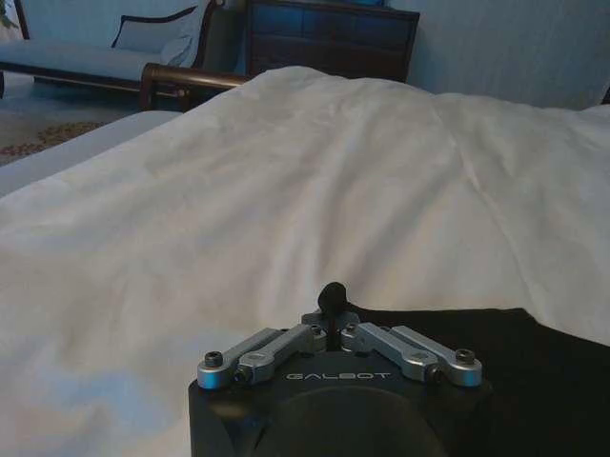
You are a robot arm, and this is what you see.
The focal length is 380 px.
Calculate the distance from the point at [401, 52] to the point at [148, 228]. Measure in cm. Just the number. 264.6
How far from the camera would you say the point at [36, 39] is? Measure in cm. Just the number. 328.9
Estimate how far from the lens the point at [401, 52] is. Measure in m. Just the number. 2.534
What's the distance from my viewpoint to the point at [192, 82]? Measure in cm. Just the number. 137.3
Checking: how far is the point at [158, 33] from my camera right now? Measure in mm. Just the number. 3006
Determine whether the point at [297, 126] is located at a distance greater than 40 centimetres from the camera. yes
